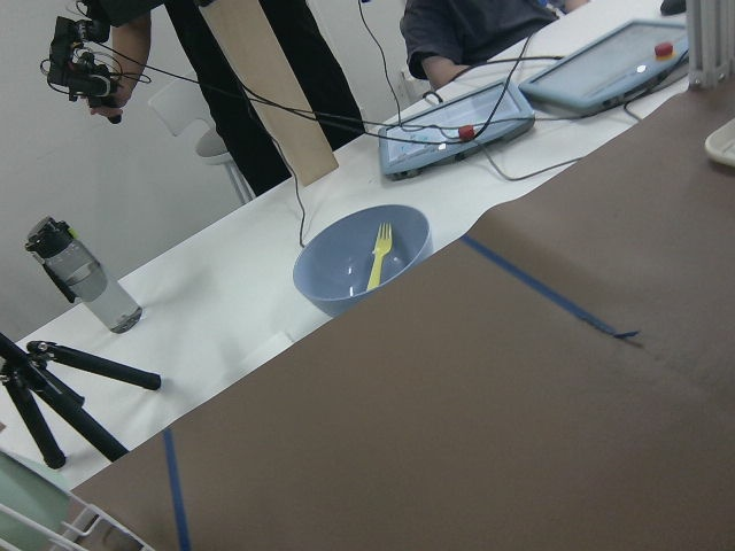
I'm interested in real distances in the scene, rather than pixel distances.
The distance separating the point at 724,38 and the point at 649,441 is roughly twenty-one inches.
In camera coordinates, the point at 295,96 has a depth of forty-two inches.
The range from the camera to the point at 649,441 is fifteen inches.
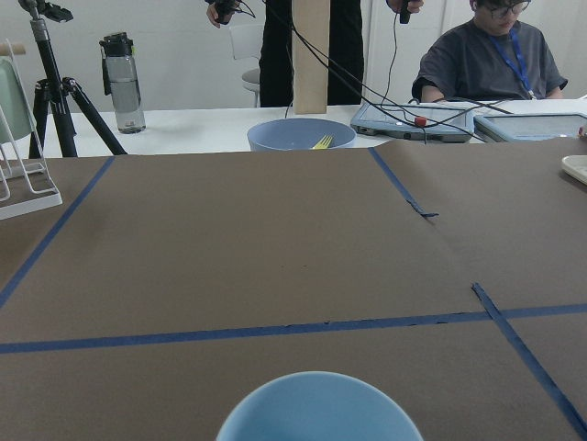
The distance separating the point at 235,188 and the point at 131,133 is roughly twenty-six inches.
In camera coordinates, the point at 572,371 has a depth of eleven inches.
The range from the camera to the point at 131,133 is forty-two inches.
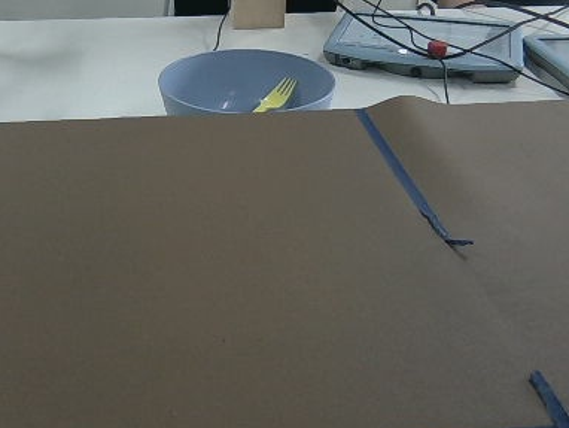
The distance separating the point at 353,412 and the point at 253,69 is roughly twenty-two inches.
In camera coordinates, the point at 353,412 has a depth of fourteen inches.
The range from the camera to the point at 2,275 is seventeen inches.
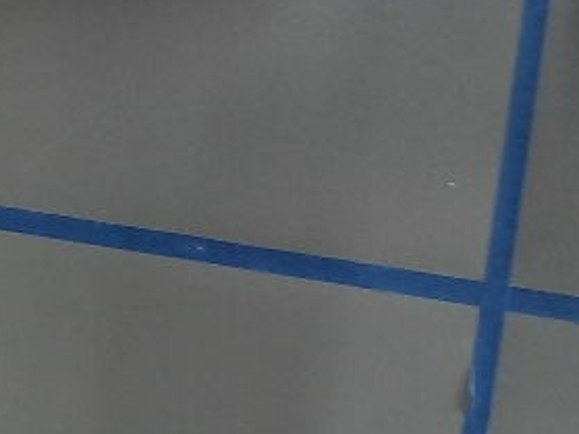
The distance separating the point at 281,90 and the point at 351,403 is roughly five inches.
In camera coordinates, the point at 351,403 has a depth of fifteen inches.
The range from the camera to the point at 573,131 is fifteen inches.
